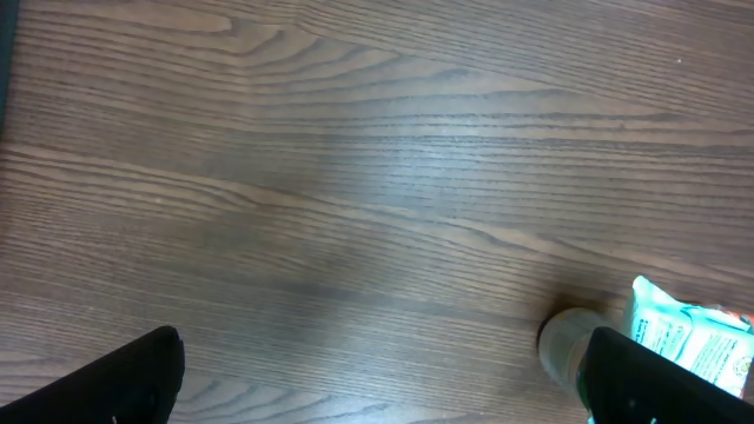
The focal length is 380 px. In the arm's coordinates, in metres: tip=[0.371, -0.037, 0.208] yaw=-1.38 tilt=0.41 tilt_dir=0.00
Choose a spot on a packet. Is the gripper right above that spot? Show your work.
Packet: pixel (700, 336)
Going straight down, the gripper lands at: (354, 239)
Error right in the image ≈ 0.196 m
Error up in the image ≈ -0.041 m
Image right, in the arm's axes = (cos(yaw), sin(yaw)) = (cos(-1.38), sin(-1.38)) = (0.190, -0.982)
Image up, in the arm's axes = (-sin(yaw), cos(yaw)) = (0.982, 0.190)
Move = error right × image right + error up × image up = 0.196 × (0.190, -0.982) + (-0.041) × (0.982, 0.190) = (-0.003, -0.200) m
New position = tip + move = (0.371, -0.037) + (-0.003, -0.200) = (0.368, -0.237) m
Distance to move = √((-0.003)² + (-0.200)²) = 0.200 m
Lined up (within 0.02 m)? 0.200 ≥ 0.02, so no
